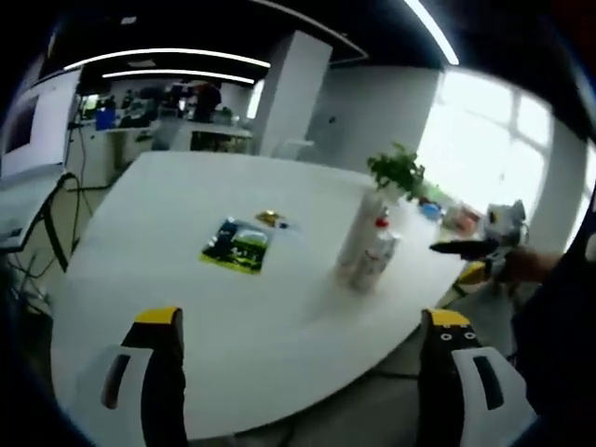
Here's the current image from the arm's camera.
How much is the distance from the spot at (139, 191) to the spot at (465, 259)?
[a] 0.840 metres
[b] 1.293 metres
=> a
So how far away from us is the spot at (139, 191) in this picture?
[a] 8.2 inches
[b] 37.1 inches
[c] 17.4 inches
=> c
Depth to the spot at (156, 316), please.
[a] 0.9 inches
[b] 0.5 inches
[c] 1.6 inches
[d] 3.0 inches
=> d
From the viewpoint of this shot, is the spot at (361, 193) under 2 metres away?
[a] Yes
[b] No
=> a
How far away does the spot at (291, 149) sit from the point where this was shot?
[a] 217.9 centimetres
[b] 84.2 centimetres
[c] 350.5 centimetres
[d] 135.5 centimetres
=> d
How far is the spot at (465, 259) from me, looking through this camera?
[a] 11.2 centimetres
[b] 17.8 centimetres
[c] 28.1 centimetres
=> c
